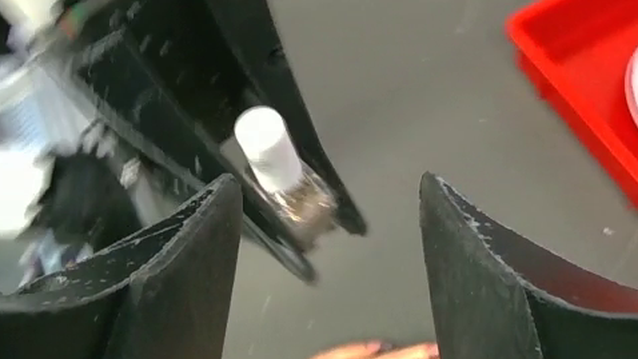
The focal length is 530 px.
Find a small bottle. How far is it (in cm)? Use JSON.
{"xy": [295, 190], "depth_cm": 19.1}
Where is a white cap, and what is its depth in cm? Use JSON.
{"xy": [262, 136], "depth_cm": 16.6}
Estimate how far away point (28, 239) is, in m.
0.603
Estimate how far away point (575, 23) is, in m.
0.598
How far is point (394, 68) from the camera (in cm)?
64.0
